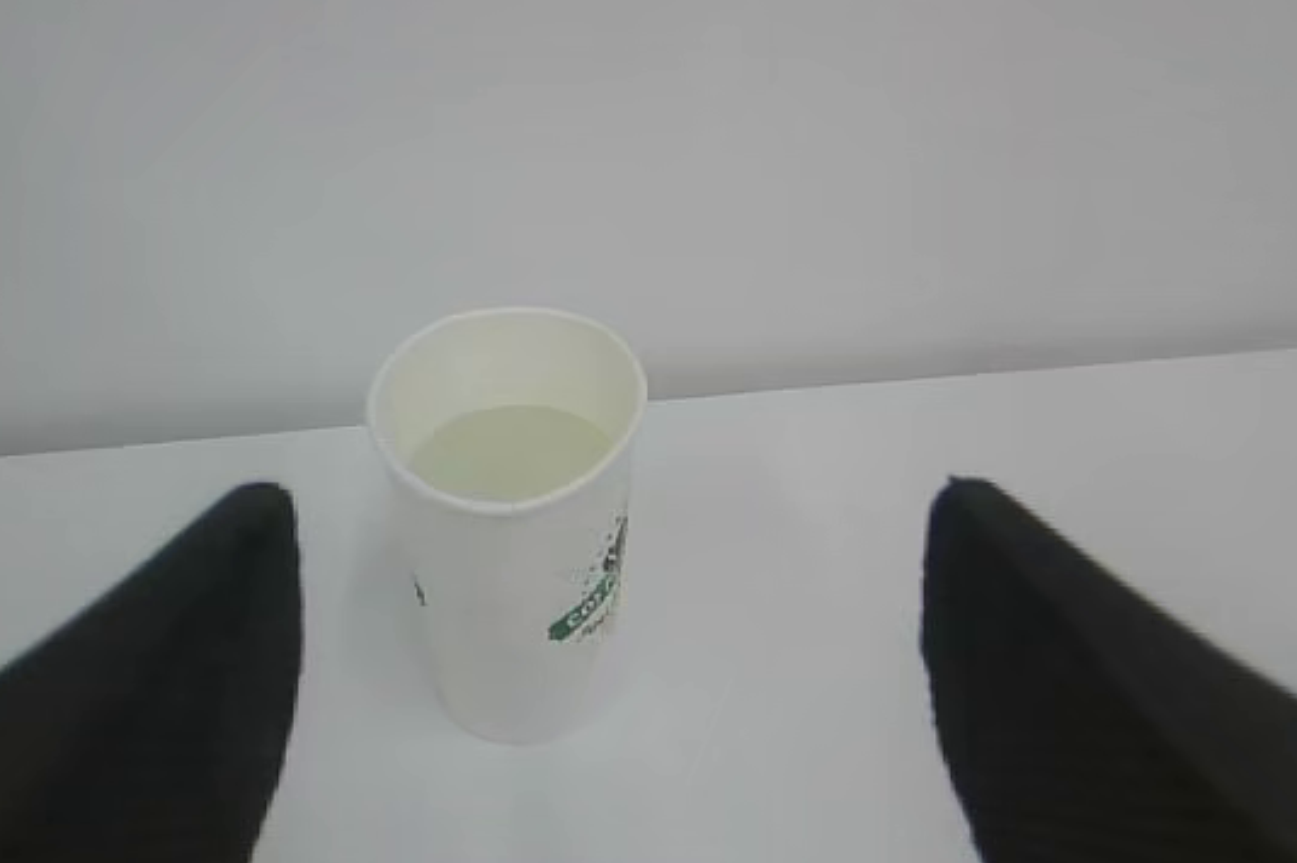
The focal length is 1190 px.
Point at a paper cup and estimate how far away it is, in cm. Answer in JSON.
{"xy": [512, 529], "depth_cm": 30.5}
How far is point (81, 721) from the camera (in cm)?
7.7
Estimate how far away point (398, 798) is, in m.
0.36
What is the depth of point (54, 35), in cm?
42.0
